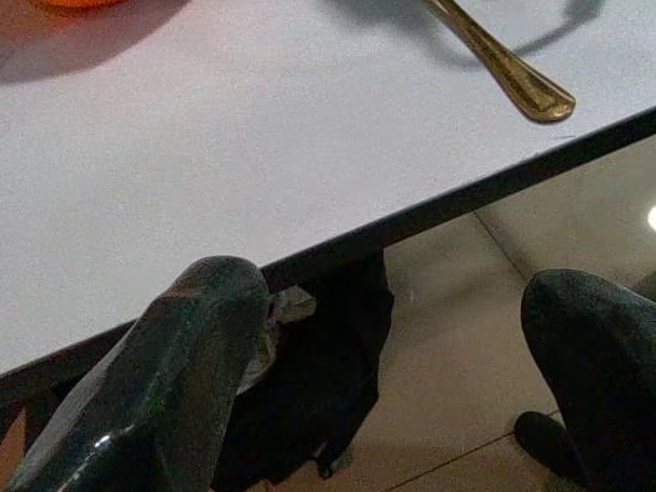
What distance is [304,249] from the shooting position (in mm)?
169

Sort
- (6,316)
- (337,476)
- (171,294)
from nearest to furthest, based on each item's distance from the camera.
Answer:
(171,294) → (6,316) → (337,476)

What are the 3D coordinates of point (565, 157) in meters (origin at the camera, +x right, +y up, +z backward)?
(0.090, 0.033, -0.187)

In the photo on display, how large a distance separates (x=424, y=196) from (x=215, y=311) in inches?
4.46

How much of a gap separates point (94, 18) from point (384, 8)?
0.533 feet

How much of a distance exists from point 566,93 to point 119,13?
23.8cm

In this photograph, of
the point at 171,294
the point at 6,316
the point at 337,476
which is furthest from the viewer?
the point at 337,476

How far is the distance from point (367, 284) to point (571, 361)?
774 millimetres

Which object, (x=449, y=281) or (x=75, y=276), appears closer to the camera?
(x=75, y=276)

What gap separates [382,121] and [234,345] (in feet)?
0.449

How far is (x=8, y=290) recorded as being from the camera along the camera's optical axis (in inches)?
7.08

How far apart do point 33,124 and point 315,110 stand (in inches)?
5.14

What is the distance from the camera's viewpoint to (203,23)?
26.3 centimetres

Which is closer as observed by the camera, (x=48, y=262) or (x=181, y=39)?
(x=48, y=262)

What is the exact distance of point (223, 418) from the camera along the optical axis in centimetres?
8.2

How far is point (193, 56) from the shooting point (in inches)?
9.68

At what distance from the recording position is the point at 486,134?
0.614 feet

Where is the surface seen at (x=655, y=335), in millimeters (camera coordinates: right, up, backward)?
(44, -12, -66)

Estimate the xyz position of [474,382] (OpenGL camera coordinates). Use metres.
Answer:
(0.243, -0.227, -0.832)

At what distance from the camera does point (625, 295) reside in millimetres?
77

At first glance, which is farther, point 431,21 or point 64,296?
point 431,21

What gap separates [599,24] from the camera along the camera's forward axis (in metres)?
0.215

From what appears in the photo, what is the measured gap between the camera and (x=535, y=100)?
0.192 metres
